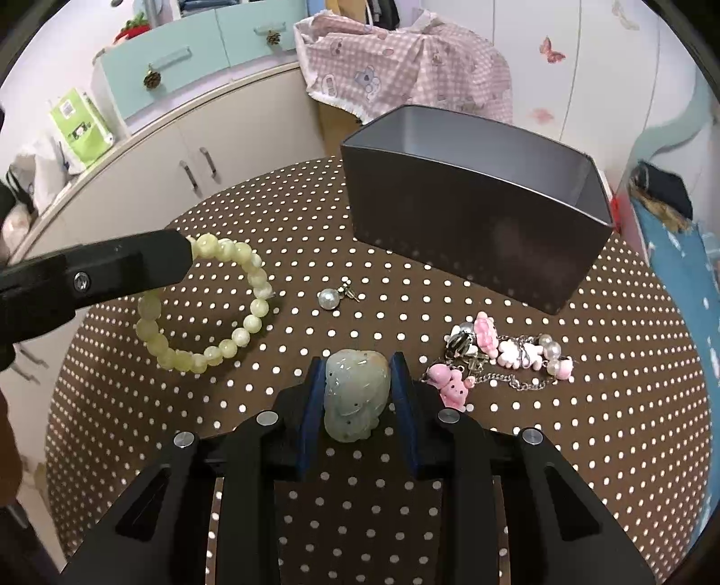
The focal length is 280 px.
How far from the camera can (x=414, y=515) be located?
0.088 meters

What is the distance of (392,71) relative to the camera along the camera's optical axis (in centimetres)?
53.9

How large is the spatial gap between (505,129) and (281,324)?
194 mm

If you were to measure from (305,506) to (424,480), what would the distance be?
2.49 inches

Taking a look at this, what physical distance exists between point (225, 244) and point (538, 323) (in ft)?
0.525

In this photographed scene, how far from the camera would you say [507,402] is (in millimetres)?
111

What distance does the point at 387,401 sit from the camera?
0.382 ft

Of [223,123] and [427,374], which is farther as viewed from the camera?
[223,123]

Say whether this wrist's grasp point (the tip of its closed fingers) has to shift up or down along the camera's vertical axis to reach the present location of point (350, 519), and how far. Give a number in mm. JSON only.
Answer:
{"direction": "down", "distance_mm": 55}

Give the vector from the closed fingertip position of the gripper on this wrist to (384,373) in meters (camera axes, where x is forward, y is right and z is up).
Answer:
(-0.012, 0.012, 0.005)

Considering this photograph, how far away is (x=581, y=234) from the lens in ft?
0.291

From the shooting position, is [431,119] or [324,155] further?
[324,155]

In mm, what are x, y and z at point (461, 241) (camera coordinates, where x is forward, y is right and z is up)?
(135, 56, 31)

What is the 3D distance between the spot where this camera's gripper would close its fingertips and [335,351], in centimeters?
1.7

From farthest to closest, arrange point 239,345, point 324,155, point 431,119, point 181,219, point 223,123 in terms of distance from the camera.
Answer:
point 324,155 > point 223,123 > point 181,219 > point 431,119 > point 239,345

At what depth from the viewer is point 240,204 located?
0.232 meters

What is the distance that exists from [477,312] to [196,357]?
145 mm

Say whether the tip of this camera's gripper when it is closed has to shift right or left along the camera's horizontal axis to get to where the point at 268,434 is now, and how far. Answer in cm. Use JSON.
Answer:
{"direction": "left", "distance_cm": 2.5}

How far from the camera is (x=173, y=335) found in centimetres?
15.6

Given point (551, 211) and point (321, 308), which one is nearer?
point (551, 211)

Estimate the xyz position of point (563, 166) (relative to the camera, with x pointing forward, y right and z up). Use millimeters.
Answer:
(134, 143, 92)

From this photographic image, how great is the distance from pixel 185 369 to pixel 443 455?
0.109m

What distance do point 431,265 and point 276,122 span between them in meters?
0.862

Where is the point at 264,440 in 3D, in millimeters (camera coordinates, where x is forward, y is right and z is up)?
(68, -25, -39)

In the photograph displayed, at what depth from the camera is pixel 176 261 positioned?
77mm

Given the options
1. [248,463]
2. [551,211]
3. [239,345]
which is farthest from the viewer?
[239,345]

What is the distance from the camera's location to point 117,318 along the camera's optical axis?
169 mm
